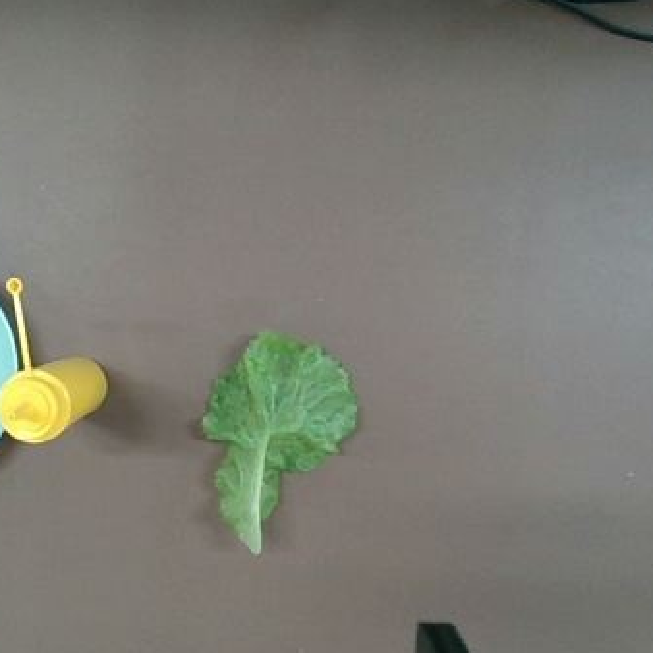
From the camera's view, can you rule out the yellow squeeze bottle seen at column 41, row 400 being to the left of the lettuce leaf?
no
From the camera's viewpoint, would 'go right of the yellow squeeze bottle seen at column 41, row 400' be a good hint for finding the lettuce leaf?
yes
